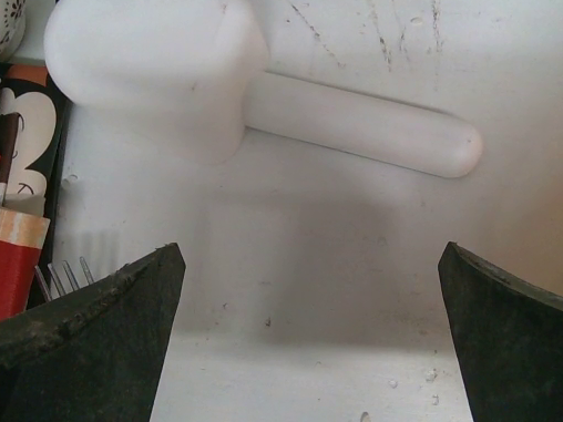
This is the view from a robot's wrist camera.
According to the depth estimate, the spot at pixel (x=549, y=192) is 6.9 in from the camera.
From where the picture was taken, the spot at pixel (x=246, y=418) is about 6.7 in away.
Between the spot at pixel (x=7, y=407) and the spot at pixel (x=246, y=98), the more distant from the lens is the spot at pixel (x=246, y=98).
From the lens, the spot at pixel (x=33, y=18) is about 8.7 in away.
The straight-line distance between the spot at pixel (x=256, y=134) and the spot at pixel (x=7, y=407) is 5.9 in.
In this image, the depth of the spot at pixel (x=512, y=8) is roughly 7.7 in.
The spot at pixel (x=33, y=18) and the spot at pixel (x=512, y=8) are 9.3 in apart.
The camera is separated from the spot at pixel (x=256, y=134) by 7.7 in.
